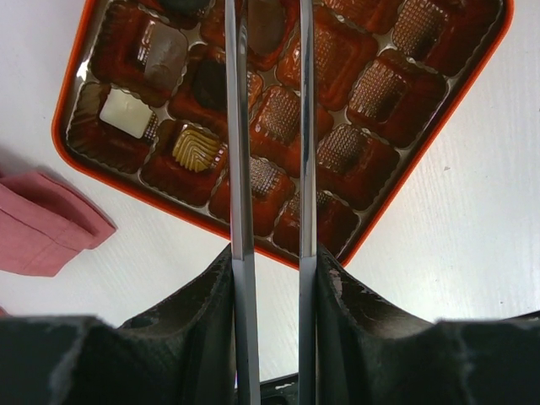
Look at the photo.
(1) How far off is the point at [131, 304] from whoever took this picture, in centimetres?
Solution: 30.6 cm or so.
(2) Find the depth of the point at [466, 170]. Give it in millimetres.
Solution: Its depth is about 255 mm.
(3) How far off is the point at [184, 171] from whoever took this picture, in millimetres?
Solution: It's about 233 mm away.
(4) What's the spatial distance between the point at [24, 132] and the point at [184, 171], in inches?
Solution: It comes to 4.7 in.
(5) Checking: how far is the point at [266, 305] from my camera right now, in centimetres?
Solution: Roughly 30.4 cm from the viewpoint.
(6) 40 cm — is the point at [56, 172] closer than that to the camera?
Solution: Yep.
